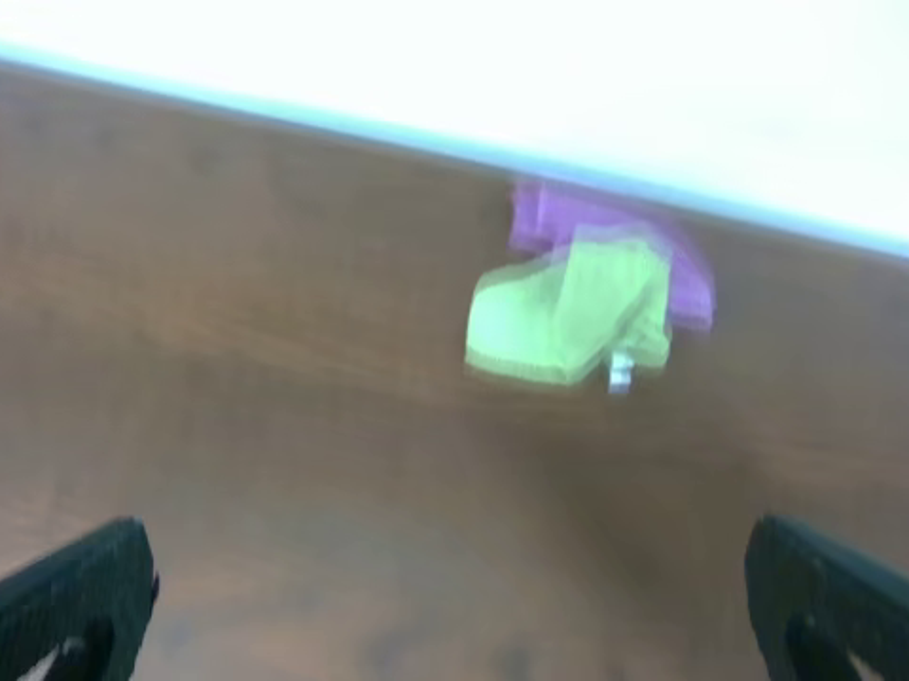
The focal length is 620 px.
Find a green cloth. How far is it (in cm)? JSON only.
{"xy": [572, 309], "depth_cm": 56.8}
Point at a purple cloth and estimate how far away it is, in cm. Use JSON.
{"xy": [555, 209], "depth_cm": 64.8}
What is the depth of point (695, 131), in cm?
69.0
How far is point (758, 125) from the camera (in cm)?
67.2
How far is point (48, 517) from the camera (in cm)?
44.8
